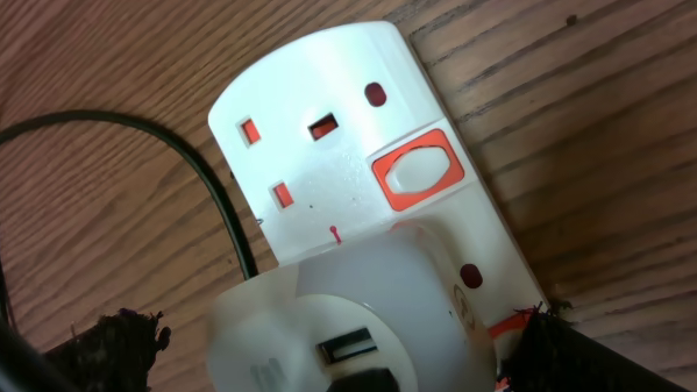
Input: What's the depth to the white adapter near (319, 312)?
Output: Approximately 7.8 cm
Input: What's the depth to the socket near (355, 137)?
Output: Approximately 10.4 cm
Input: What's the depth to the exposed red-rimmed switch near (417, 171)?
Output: Approximately 10.2 cm
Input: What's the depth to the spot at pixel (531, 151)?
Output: Approximately 11.3 cm
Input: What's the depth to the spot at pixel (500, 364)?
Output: Approximately 10.1 cm
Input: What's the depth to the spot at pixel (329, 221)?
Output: Approximately 11.0 cm
